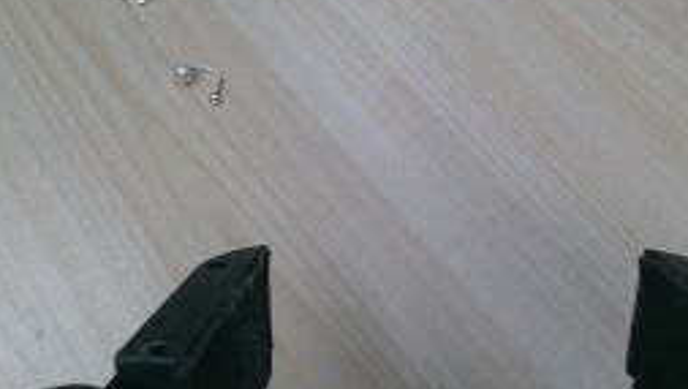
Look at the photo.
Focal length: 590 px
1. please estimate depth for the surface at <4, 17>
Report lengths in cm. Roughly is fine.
19
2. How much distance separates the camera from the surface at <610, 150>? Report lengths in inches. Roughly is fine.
6
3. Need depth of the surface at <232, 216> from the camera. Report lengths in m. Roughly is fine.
0.16
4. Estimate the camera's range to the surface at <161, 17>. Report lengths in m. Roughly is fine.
0.19
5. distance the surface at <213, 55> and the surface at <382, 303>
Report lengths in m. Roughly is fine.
0.09
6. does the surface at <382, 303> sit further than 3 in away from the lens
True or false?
true
